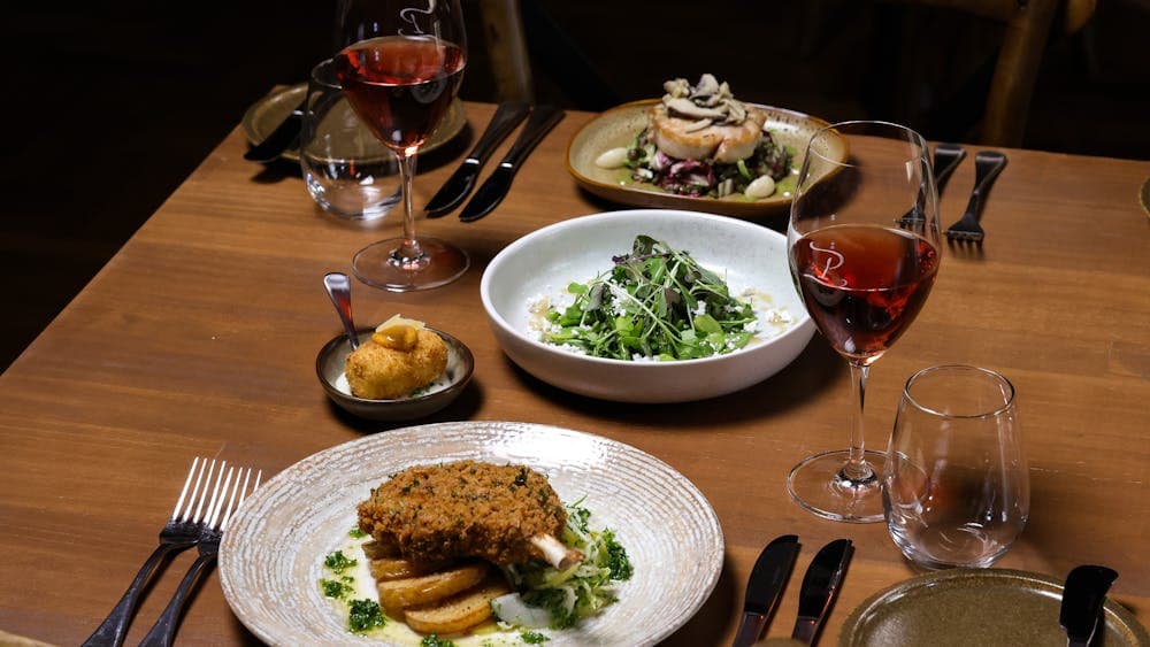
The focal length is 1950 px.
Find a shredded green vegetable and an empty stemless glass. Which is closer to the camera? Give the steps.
Shredded green vegetable: pixel (653, 309), depth ~ 125.0 cm
Empty stemless glass: pixel (956, 469), depth ~ 101.8 cm
Depths: 101.8 < 125.0
Closer: empty stemless glass
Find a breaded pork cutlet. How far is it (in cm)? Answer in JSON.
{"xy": [469, 514], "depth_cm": 101.4}
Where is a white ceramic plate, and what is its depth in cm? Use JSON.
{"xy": [595, 255], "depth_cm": 138.0}
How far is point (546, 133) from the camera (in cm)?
161.3
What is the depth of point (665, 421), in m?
1.197
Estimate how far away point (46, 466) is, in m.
1.161
